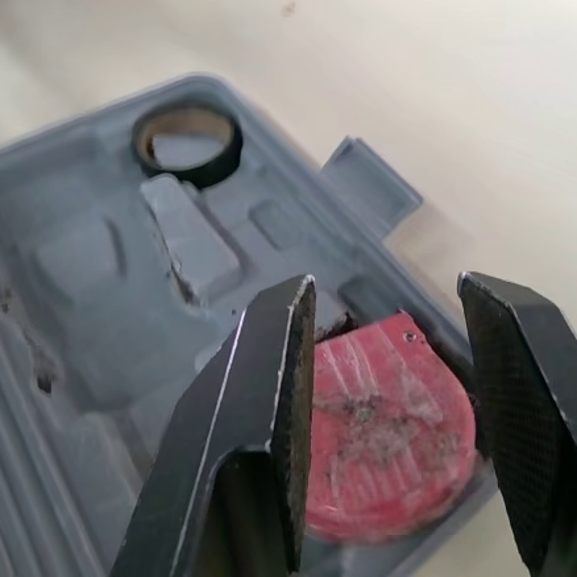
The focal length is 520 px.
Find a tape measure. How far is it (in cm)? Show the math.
Pixel: (377, 424)
Edge pixels: (388, 539), (400, 313)
Span in the image = sqrt((400 - 388)^2 + (539 - 313)^2) = 226 px
Real span ≈ 6.5 cm
Depth = focal length * real span / span in the image = 520 * 6.5 / 226 = 15.0 cm
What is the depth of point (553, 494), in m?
0.06
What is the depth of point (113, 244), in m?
0.18
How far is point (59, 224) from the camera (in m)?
0.19
